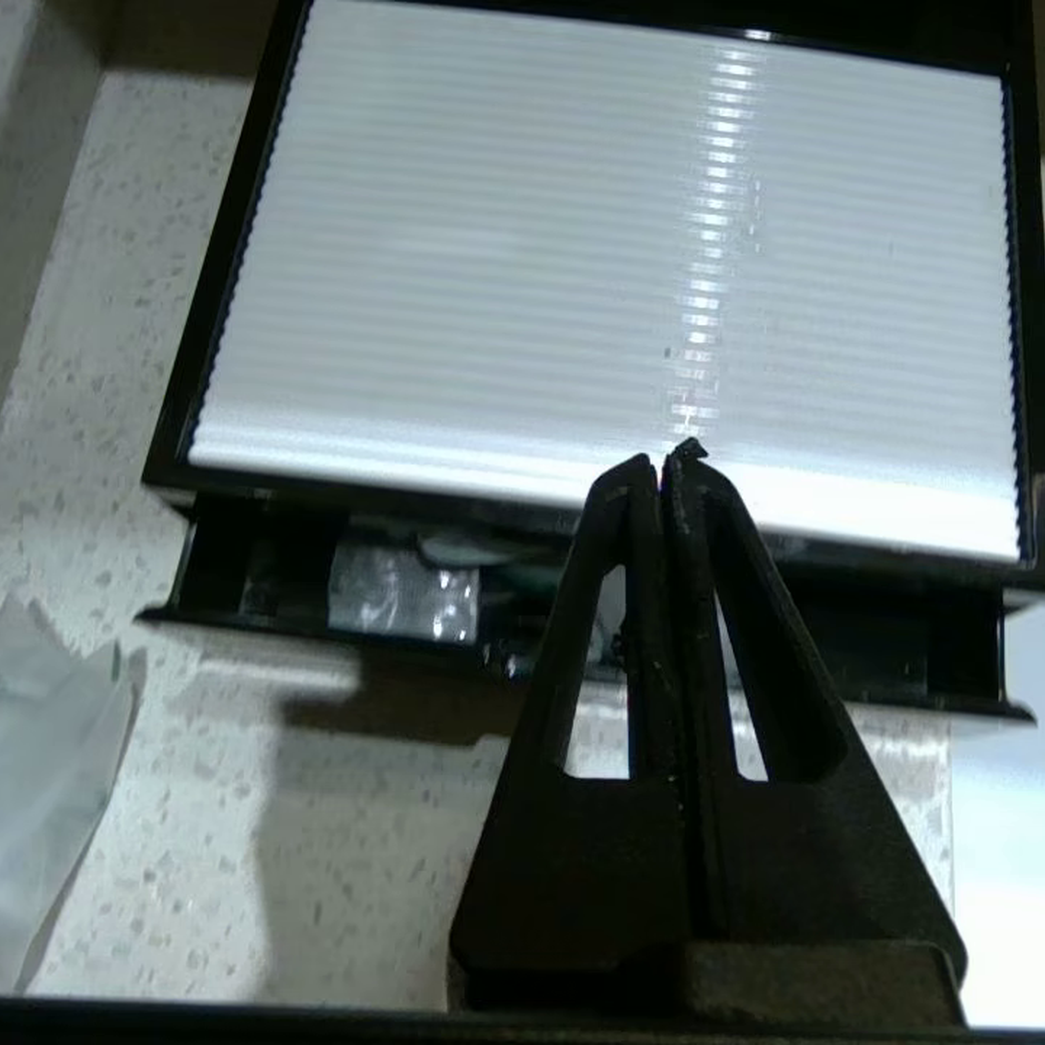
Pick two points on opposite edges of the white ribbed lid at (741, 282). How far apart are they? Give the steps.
Actual size ≈ 19.6 cm
Edge pixels: (252, 226), (1008, 314)
Apparent size = √((1008 − 252)² + (314 − 226)²) = 761 px
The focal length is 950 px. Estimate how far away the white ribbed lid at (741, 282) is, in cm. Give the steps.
Distance from the camera = focal length × actual size / apparent size = 950 × 19.6 / 761 = 24.5 cm
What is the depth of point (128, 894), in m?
0.25
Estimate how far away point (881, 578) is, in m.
0.22
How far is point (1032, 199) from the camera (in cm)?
25.2
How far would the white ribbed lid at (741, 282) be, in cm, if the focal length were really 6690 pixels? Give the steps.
Distance from the camera = focal length × actual size / apparent size = 6690 × 19.6 / 761 = 172.3 cm
